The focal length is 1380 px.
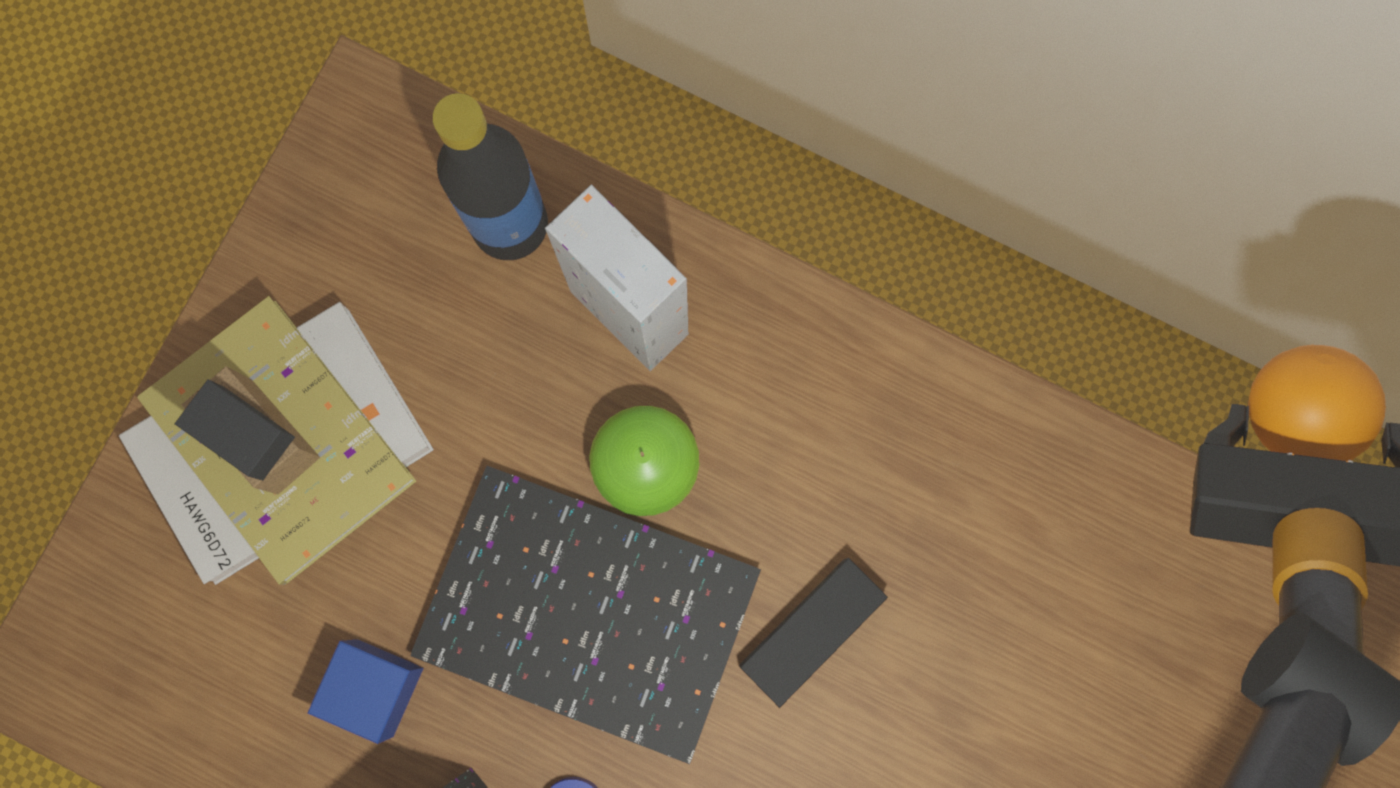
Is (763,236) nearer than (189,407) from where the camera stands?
No

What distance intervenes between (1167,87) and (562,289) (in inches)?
23.04

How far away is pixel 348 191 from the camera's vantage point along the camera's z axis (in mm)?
1066

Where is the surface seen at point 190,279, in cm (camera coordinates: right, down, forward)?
(-66.1, -14.9, 179.4)

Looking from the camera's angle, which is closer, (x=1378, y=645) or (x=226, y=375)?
(x=226, y=375)

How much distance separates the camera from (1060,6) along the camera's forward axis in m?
1.193

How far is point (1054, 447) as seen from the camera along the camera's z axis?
3.401 feet

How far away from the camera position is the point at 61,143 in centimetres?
182.2

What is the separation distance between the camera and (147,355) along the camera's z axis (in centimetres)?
177.9

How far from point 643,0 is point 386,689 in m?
0.951

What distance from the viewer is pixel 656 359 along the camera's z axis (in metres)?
1.024

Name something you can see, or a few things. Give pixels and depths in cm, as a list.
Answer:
- block (813, 632): 97.8 cm

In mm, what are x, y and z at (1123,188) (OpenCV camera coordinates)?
(451, -219, 1473)

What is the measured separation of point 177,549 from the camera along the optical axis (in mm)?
1024

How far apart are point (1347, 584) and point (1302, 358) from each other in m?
0.184

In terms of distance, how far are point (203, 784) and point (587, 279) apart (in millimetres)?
465

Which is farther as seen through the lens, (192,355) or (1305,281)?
(1305,281)

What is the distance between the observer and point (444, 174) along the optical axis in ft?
2.981
